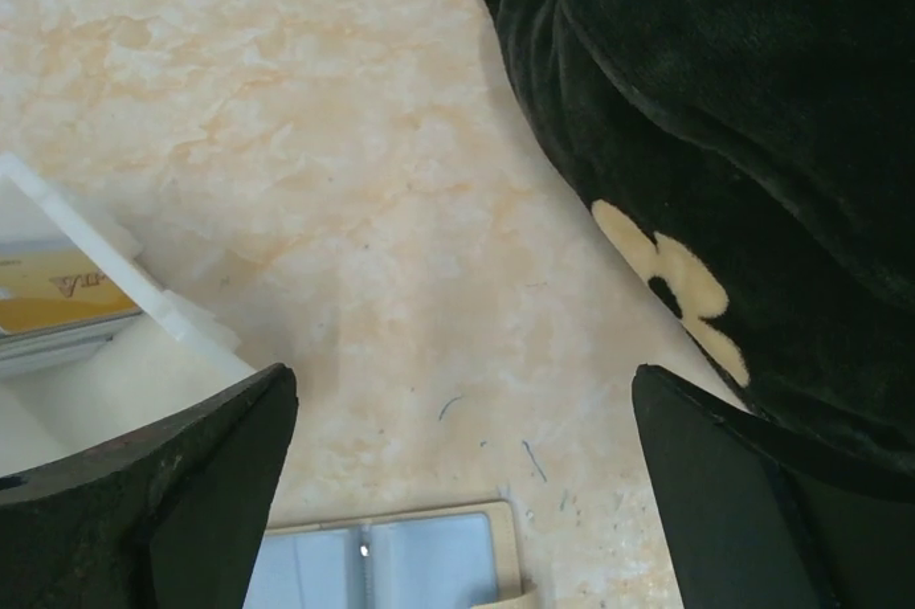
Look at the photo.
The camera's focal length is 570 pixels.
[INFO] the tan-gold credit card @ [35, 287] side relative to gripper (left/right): Left
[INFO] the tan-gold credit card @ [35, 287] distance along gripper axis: 4.2 inches
